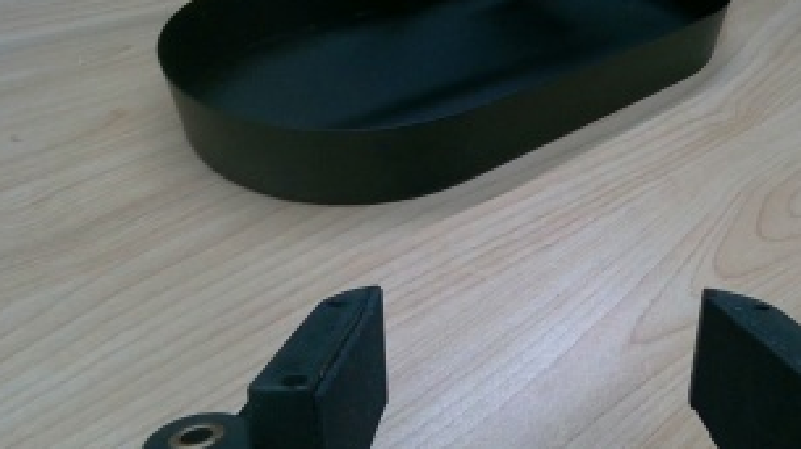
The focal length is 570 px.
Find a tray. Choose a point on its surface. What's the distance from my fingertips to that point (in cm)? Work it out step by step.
Where the fingertips would meet: pixel (534, 334), depth ~ 11.4 cm
Tray: pixel (363, 90), depth ~ 25.9 cm
Ahead = object depth - fingertip depth = 25.9 - 11.4 = 14.5 cm
Right of the fingertips ~ -6.5 cm
Down from the fingertips ~ -10.2 cm
Total distance = sqrt(ahead**2 + right**2 + down**2) = sqrt(14.5**2 + (-6.5)**2 + (-10.2)**2) = 18.9 cm
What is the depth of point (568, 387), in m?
0.16
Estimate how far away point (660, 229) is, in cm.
20.7
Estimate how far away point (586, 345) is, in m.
0.17
